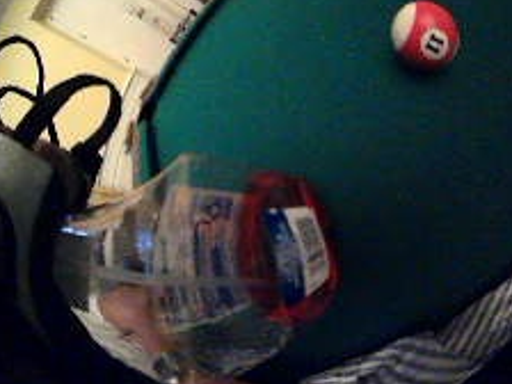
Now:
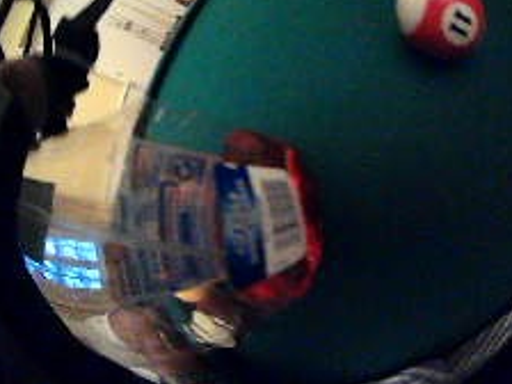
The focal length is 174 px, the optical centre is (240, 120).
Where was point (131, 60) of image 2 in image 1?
[140, 48]
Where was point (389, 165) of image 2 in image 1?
[375, 147]
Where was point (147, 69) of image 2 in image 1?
[157, 58]
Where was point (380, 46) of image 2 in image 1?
[377, 58]
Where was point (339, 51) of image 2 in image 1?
[344, 59]
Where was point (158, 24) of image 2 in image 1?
[172, 15]
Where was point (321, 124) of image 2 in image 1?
[324, 114]
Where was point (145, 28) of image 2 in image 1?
[158, 17]
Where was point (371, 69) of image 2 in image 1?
[367, 75]
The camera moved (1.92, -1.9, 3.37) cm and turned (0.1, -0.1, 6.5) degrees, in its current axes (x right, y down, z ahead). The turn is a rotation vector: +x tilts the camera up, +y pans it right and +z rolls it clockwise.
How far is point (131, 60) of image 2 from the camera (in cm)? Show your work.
Match in image 1: (140, 48)
Lens distortion: too large to triangulate
Depth ≈ 240.6 cm
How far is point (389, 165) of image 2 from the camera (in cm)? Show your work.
Match in image 1: (375, 147)
Lens distortion: too large to triangulate
Depth ≈ 8.7 cm
